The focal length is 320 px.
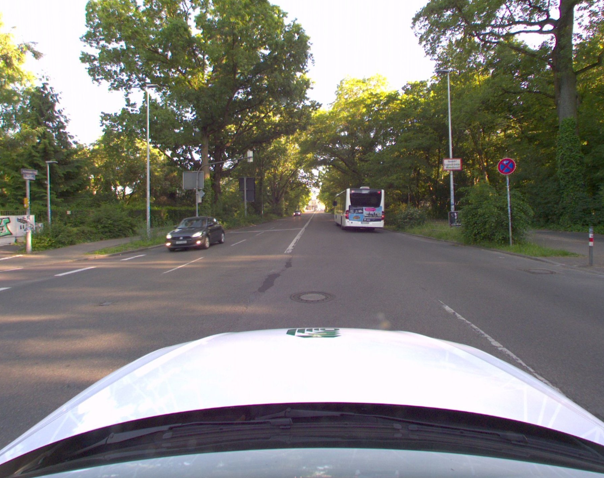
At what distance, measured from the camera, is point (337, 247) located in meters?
12.8

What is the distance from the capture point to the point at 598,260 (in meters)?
8.56

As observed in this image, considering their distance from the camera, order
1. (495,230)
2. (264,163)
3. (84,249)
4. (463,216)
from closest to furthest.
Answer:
(495,230)
(463,216)
(84,249)
(264,163)

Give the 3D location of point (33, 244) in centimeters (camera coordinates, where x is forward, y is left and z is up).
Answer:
(1478, 1193, -17)

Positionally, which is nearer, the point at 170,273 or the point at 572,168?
the point at 170,273

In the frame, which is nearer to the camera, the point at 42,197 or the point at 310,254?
the point at 310,254

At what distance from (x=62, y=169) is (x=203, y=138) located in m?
9.97

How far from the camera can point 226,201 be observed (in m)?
32.0

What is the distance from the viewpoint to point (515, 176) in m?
22.1

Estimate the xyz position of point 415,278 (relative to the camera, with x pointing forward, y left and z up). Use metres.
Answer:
(7.08, -2.46, -0.81)

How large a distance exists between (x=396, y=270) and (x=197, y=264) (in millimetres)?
5832

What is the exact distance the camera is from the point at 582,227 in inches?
602

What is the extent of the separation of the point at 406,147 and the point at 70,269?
26.2 m

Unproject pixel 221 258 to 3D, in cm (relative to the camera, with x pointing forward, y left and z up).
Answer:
(1119, 274, -62)

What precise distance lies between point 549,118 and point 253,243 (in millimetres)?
22576

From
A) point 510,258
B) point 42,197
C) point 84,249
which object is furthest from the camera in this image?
point 42,197

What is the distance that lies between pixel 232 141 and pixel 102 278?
2486cm

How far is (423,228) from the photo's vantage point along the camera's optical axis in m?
19.7

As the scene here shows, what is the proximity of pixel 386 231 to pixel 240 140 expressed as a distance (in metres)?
17.1

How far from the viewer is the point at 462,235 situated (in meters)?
13.1

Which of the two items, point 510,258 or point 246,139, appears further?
point 246,139

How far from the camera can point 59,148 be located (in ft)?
77.5

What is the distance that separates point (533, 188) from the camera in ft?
60.9
